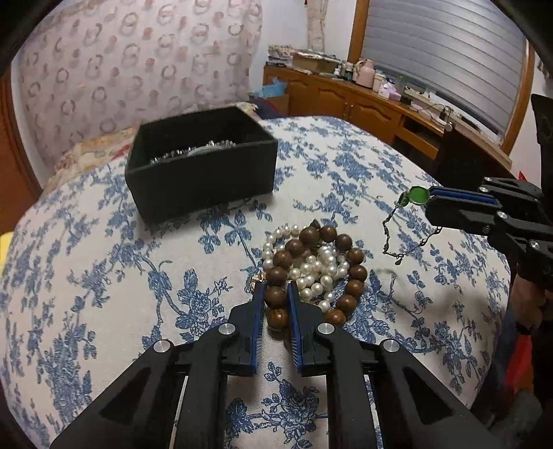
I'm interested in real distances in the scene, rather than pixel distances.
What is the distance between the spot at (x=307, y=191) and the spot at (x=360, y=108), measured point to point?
135.9 centimetres
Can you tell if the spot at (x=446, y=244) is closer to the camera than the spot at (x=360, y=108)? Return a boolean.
true
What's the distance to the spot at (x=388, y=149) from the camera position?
33.6 centimetres
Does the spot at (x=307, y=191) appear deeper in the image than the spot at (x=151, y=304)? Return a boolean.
true
